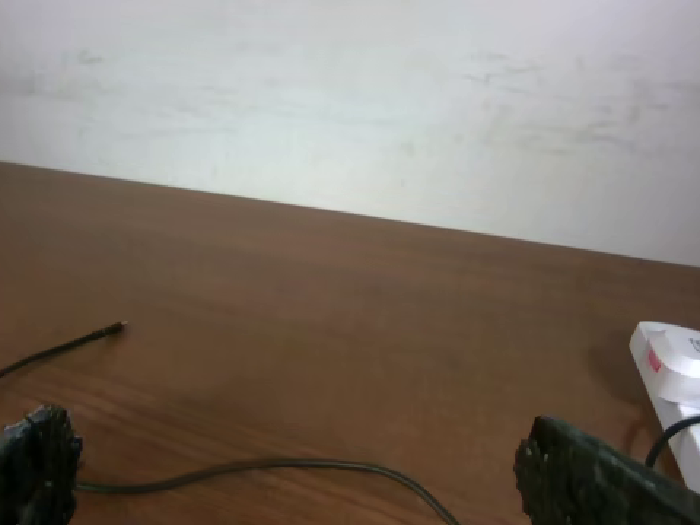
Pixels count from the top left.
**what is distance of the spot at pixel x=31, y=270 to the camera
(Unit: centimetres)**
Somewhere near 45.9 centimetres.

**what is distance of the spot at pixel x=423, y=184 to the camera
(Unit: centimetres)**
Somewhere near 60.7 centimetres.

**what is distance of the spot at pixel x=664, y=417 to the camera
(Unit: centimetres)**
Somewhere near 34.9 centimetres.

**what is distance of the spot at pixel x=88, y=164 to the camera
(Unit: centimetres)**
Somewhere near 70.4 centimetres.

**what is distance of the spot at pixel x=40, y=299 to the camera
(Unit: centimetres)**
Somewhere near 41.5 centimetres.

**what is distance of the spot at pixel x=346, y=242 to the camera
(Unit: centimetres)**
Somewhere near 56.8 centimetres.

